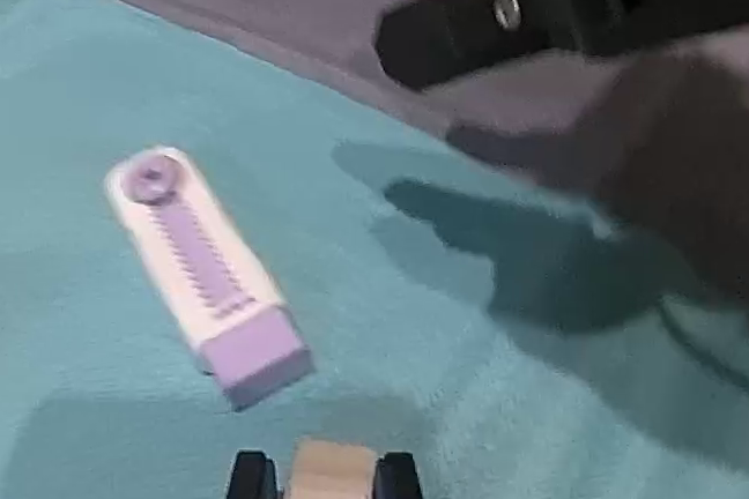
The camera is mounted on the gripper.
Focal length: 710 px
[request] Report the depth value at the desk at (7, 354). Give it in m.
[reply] around 0.167m
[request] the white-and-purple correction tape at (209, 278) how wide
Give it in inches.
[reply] around 0.9in
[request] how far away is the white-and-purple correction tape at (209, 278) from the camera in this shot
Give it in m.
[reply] around 0.158m
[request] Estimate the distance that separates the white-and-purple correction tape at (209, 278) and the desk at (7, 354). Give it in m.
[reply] around 0.059m
